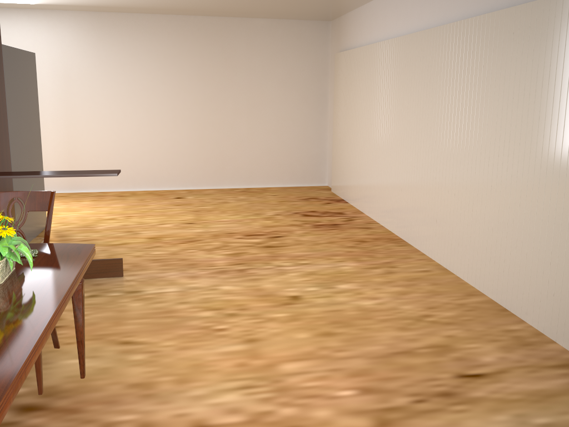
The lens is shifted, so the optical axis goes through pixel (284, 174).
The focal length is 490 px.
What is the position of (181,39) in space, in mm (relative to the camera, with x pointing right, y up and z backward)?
(-1430, 1882, -6854)

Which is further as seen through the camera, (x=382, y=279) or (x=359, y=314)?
(x=382, y=279)

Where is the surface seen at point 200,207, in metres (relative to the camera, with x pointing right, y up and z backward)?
(-1.03, -0.41, -6.06)

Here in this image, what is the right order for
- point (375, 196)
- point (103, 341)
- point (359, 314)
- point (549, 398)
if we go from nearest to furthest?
point (549, 398) < point (103, 341) < point (359, 314) < point (375, 196)

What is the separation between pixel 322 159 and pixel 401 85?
2903mm

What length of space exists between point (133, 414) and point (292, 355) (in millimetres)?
862

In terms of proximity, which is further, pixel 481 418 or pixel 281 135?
pixel 281 135

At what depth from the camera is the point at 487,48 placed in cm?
339

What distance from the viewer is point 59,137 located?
674 cm

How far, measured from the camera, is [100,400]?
7.34ft

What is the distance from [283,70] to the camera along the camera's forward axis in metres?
7.20

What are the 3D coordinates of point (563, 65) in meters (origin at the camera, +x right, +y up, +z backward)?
(1.54, 0.60, -2.72)

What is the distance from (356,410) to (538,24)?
7.79 ft

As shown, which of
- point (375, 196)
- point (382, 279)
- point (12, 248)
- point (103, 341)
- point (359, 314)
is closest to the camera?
point (12, 248)

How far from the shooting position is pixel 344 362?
257 cm

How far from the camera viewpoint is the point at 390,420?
6.96 feet

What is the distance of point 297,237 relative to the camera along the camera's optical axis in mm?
4810

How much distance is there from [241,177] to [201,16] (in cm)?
235

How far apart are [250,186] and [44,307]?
595cm

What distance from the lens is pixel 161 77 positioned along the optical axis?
6.88 m

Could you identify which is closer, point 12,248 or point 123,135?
point 12,248

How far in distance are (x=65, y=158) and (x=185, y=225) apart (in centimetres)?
265

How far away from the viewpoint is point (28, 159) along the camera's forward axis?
179 inches
